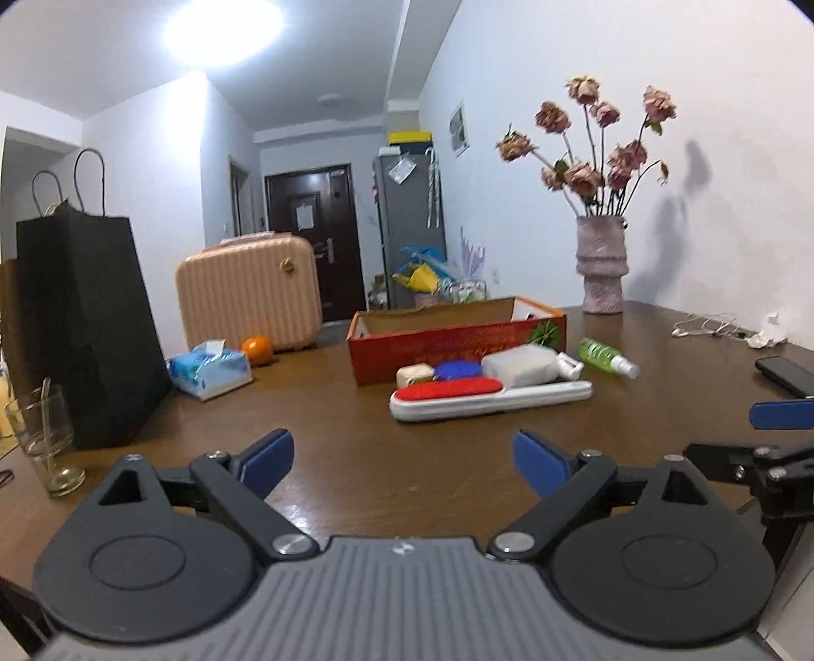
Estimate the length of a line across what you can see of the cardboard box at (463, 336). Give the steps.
Real size ~ 32.6 cm
Edges: (349, 350), (566, 325)
Size in pixels = sqrt((566 - 349)**2 + (350 - 325)**2) = 218 px
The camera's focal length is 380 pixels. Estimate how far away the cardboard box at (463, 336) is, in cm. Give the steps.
Depth = focal length * real size / size in pixels = 380 * 32.6 / 218 = 56.8 cm
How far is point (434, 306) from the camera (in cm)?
75.4
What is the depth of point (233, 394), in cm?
55.5
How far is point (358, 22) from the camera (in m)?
2.146
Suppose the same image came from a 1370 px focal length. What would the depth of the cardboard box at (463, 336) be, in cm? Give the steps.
Depth = focal length * real size / size in pixels = 1370 * 32.6 / 218 = 204.9 cm
